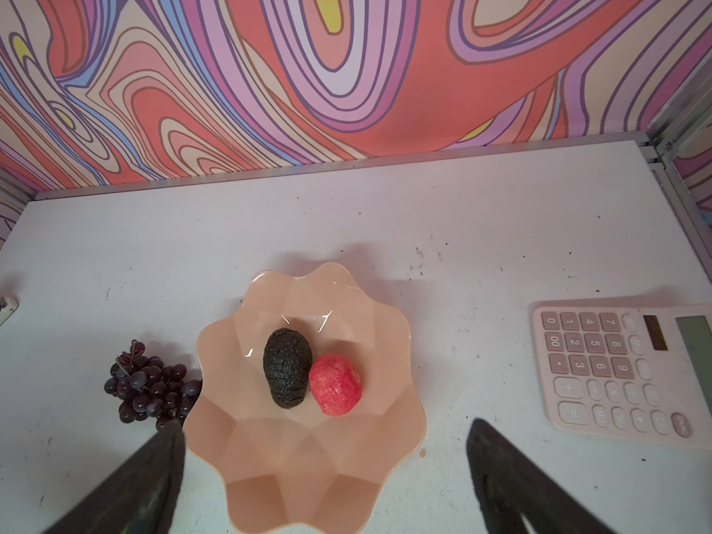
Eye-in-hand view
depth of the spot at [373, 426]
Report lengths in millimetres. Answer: That's 325 mm.
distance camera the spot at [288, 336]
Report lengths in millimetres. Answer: Close to 348 mm.
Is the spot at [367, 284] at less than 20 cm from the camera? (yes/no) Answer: No
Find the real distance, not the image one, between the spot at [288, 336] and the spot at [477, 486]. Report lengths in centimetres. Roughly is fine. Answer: Straight line: 28 cm.
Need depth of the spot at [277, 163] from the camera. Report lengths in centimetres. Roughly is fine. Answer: 55 cm from the camera.
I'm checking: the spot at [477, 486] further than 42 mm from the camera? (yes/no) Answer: Yes
